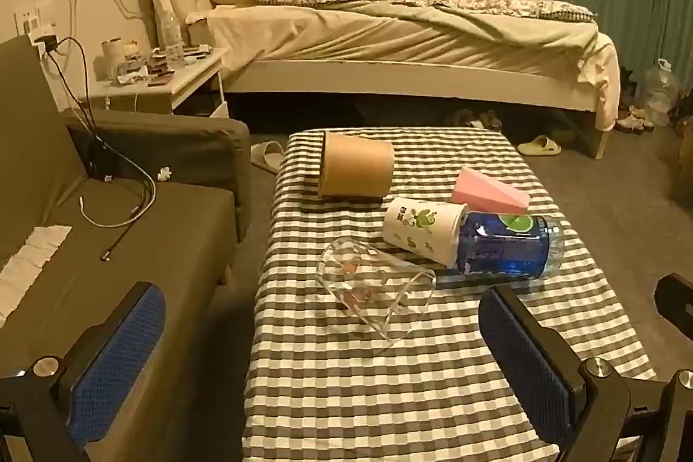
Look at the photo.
Reading the image from left to right, which do you come to first, the brown paper cup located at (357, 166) or the blue bottle located at (515, 247)? -> the brown paper cup
Suppose the blue bottle located at (515, 247) slid a tiny bit right within the picture. Would its on-screen distance from the brown paper cup grow? -> yes
